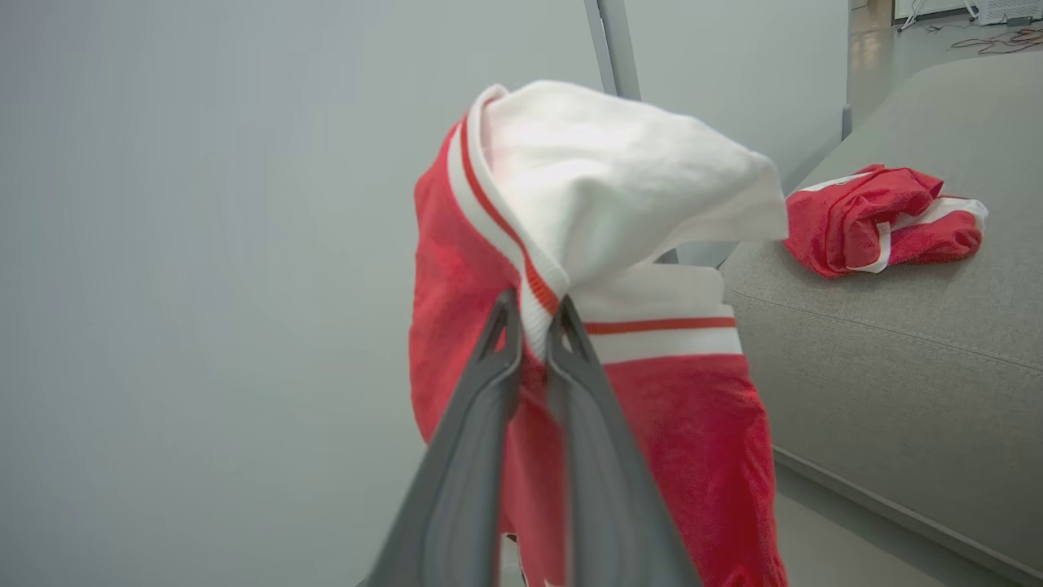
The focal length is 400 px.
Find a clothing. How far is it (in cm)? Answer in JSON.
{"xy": [874, 218], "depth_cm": 38.9}
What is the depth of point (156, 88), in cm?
33.8
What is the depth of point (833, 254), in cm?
41.0
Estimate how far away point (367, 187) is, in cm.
47.5
